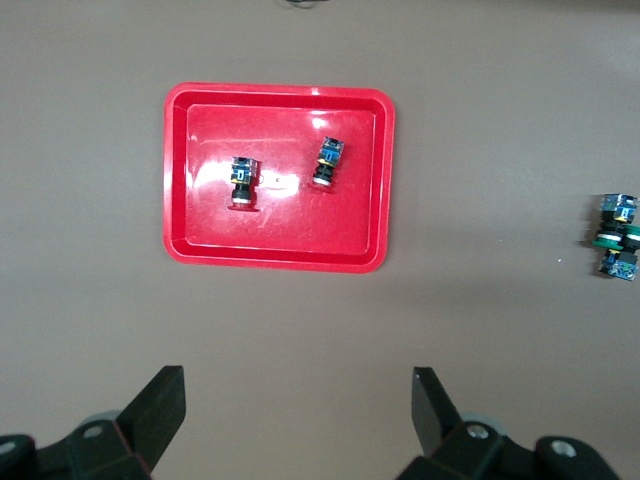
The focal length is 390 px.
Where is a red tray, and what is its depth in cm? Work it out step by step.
Location: (303, 227)
Edges: (164, 170), (390, 182)
Size in pixels = sqrt((390 - 164)**2 + (182 - 170)**2) = 226 px
Real size ~ 33.0 cm
Distance = focal length * real size / size in pixels = 390 * 33.0 / 226 = 56.9 cm
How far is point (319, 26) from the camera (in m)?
0.565
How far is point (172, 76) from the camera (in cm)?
58.0
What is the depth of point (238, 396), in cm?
62.5
